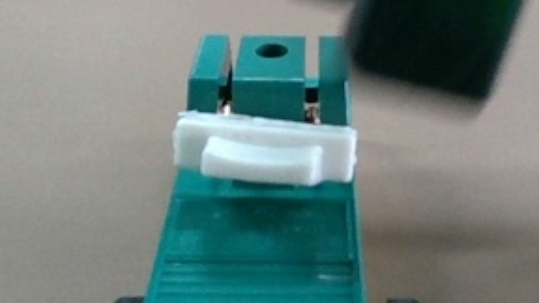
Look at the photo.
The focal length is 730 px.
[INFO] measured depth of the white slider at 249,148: 6 inches
